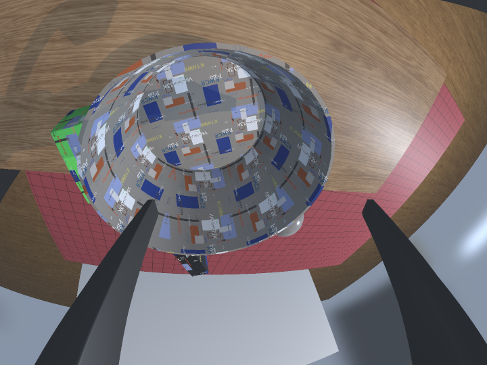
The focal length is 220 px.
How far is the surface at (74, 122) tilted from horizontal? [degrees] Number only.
89
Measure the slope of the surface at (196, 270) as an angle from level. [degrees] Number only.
0
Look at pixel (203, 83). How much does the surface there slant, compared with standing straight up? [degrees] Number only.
90
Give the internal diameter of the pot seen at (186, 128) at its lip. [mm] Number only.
166
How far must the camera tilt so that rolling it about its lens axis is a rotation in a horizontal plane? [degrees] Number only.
44
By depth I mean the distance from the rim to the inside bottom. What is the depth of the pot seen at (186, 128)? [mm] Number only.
97
